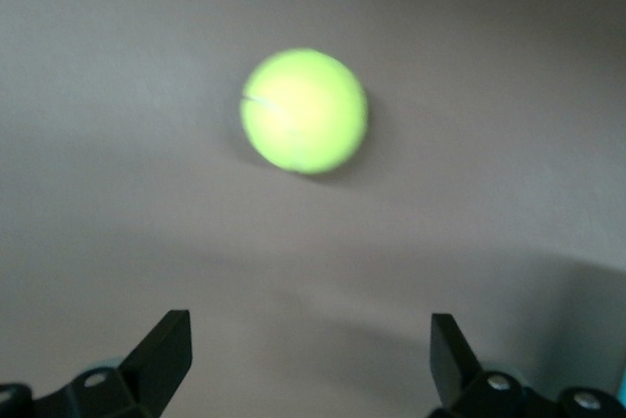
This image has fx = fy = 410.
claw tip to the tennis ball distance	105 mm
